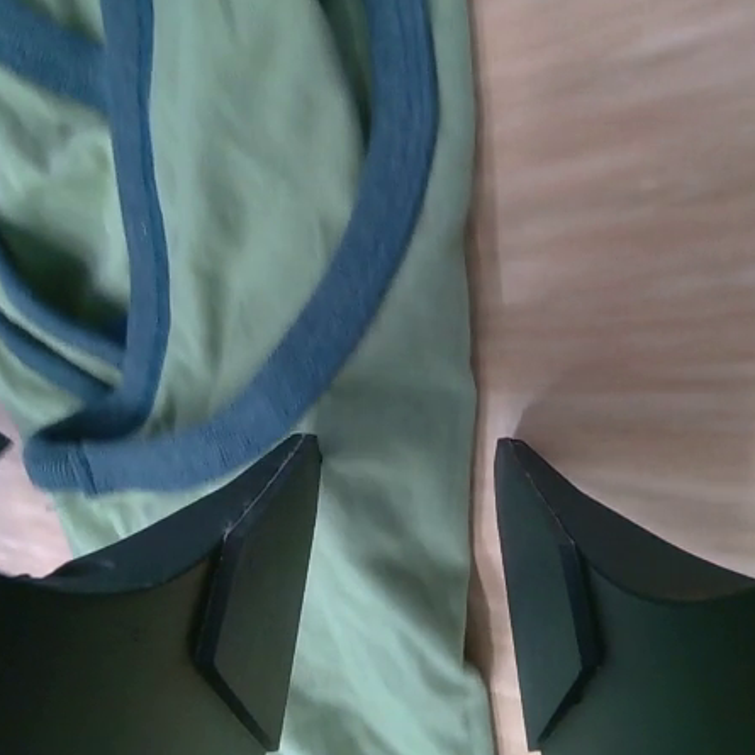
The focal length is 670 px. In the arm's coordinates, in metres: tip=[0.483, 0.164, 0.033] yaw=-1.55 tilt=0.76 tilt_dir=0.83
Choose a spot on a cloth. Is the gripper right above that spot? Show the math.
Cloth: at (236, 173)
Spot straight below the gripper: (416, 439)
Error right in the image ≈ -0.045 m
Error up in the image ≈ 0.058 m
Image right, in the arm's axes = (cos(yaw), sin(yaw)) = (cos(-1.55), sin(-1.55)) = (0.021, -1.000)
Image up, in the arm's axes = (-sin(yaw), cos(yaw)) = (1.000, 0.021)
Move = error right * image right + error up * image up = -0.045 * (0.021, -1.000) + 0.058 * (1.000, 0.021) = (0.057, 0.046) m
Goal = tip + move = (0.483, 0.164) + (0.057, 0.046) = (0.540, 0.210) m
Distance to move = sqrt(0.057^2 + 0.046^2) = 0.073 m
Lined up (within 0.02 m)? 0.073 >= 0.02, so no
